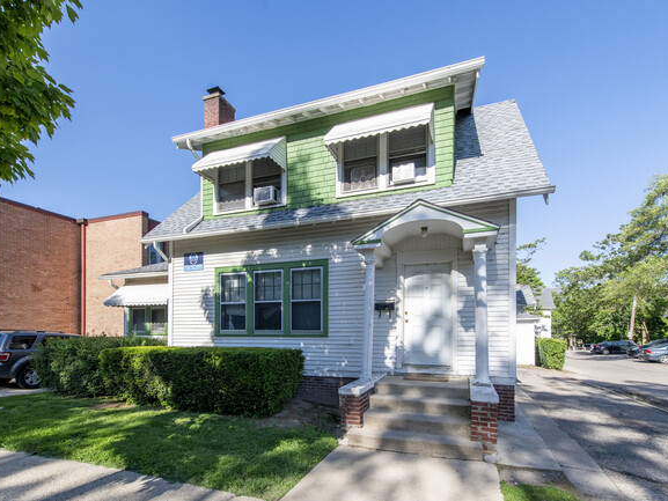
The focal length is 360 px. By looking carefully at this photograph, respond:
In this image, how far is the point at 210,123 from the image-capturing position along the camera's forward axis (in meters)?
11.1

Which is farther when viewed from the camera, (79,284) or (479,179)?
(79,284)

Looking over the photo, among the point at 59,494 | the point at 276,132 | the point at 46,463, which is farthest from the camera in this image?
the point at 276,132

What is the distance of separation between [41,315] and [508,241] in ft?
72.3

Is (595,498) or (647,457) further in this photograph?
(647,457)

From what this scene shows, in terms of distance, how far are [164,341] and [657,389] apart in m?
15.5

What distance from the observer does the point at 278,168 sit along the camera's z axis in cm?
924

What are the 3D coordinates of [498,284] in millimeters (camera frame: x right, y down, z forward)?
(3084, 627, 6837)

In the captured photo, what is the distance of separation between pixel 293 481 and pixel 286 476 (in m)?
0.16

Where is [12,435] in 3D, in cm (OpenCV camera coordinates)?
(-502, 289, 552)

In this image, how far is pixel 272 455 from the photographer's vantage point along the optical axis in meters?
4.82

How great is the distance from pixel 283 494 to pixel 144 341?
7227mm

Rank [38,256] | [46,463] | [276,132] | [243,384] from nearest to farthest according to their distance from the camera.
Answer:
[46,463] < [243,384] < [276,132] < [38,256]

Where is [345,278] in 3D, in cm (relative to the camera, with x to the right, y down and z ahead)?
(25, 61, 802)

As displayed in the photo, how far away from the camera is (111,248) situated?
19586 mm

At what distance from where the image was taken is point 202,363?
691 centimetres

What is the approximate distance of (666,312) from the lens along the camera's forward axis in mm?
34649

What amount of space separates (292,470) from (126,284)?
1388 cm

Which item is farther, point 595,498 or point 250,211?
point 250,211

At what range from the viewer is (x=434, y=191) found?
24.9 ft

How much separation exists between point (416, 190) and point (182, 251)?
6.43 m

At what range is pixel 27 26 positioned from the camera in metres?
3.50

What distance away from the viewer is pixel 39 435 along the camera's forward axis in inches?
218
